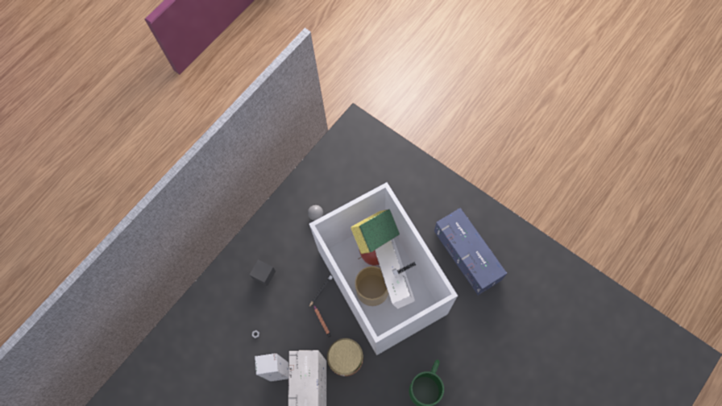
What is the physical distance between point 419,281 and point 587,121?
1.25 metres

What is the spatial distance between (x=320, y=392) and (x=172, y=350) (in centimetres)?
42.3

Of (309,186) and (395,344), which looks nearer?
(395,344)

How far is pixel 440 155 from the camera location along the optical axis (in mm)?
2401

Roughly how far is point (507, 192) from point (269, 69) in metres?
1.14

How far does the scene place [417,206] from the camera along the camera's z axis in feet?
5.36

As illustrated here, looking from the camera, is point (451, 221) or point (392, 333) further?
point (451, 221)

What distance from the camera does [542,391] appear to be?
1464mm

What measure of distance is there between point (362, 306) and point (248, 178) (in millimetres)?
537

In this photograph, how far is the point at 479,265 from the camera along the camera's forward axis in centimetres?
149.8

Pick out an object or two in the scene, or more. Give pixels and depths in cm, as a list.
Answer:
- mug (427,387): 147.1 cm
- box (393,283): 141.1 cm

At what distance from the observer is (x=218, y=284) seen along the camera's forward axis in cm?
157.7

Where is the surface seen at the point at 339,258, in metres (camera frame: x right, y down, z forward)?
(-0.054, 0.140, 1.588)

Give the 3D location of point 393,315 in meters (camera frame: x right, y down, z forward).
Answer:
(0.080, 0.276, 1.534)

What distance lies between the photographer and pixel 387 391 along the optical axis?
1475mm

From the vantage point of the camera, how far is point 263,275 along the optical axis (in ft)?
5.04

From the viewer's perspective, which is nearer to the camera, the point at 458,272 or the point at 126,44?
the point at 458,272

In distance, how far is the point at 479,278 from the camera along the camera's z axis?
1.49m
